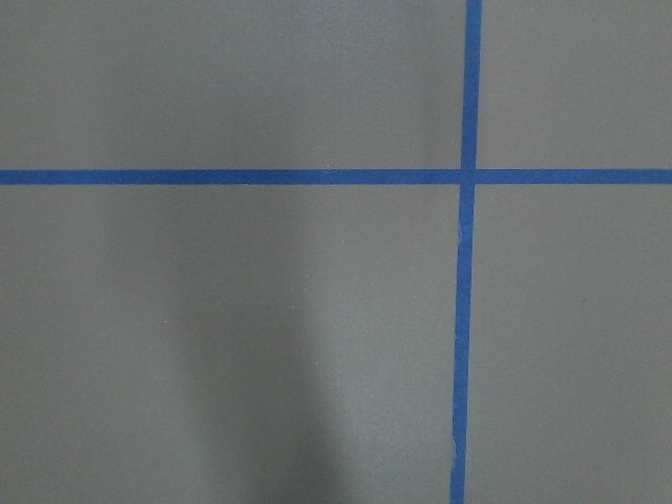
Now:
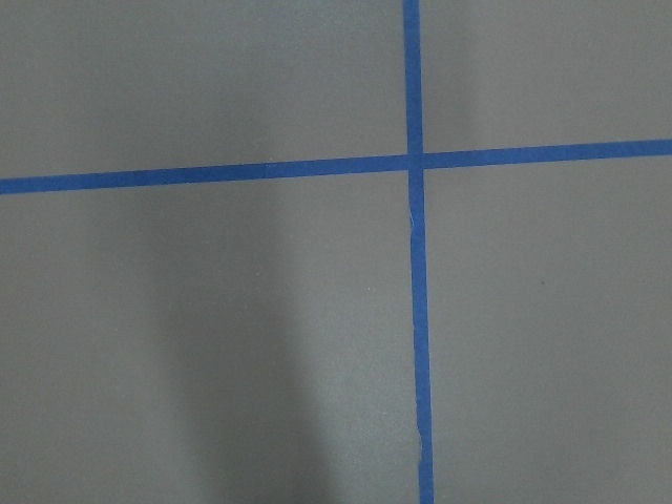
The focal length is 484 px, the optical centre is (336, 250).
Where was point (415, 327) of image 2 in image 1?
[456, 336]
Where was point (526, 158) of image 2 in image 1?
[575, 179]
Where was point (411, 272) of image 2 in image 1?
[455, 283]
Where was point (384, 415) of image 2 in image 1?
[420, 421]
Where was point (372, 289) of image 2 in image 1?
[416, 297]
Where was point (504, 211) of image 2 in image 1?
[550, 229]
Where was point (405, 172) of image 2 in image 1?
[457, 186]
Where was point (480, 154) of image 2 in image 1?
[530, 173]
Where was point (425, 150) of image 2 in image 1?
[478, 166]
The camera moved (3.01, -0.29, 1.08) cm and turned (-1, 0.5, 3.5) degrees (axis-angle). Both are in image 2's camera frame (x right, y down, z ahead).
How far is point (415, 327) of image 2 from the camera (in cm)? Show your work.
Match in image 1: (456, 336)
Lens distortion: small
Corrected for the turn = (456, 336) rotated by (1, -0.5, -3.5) degrees = (456, 320)
Shift in x = 456 - 415 = 41 px
Pixels from centre = 456 - 336 = 120 px
Depth = (focal length * move right - pixels from centre * move ahead) / shift = (484 * 3.01 - 120 * 1.08) / 41 = (1456.84 - 129.6) / 41 = 1327.24 / 41 = 32.4 cm
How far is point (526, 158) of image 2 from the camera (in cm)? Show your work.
Match in image 1: (575, 179)
Lens distortion: small
Corrected for the turn = (575, 179) rotated by (1, -0.5, -3.5) degrees = (565, 156)
Shift in x = 565 - 526 = 39 px
Pixels from centre = 565 - 336 = 229 px
Depth = (focal length * move right - pixels from centre * move ahead) / shift = (484 * 3.01 - 229 * 1.08) / 39 = (1456.84 - 247.32) / 39 = 1209.52 / 39 = 31.0 cm
